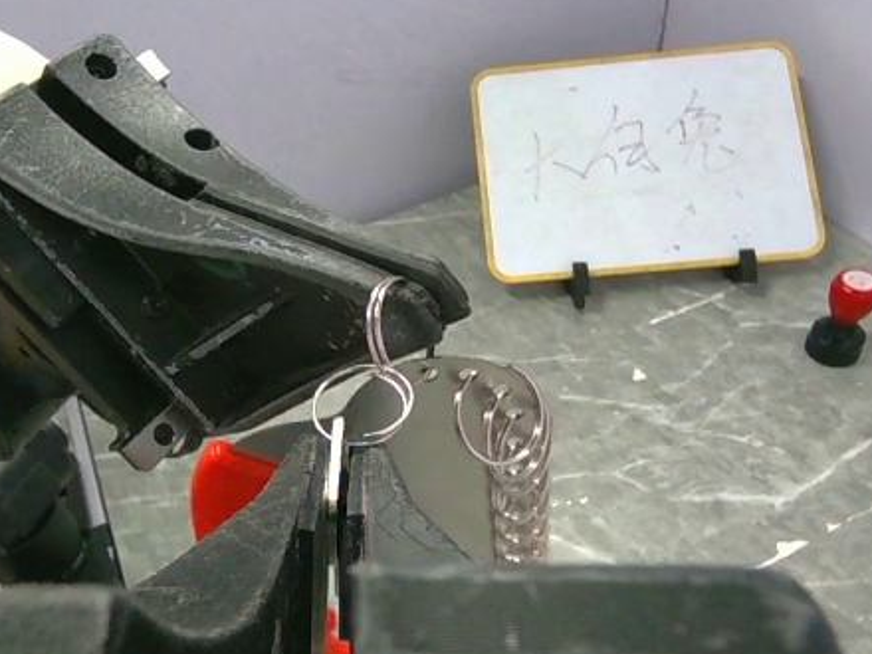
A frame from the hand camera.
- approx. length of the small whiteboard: 29.9 cm
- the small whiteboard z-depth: 71.4 cm
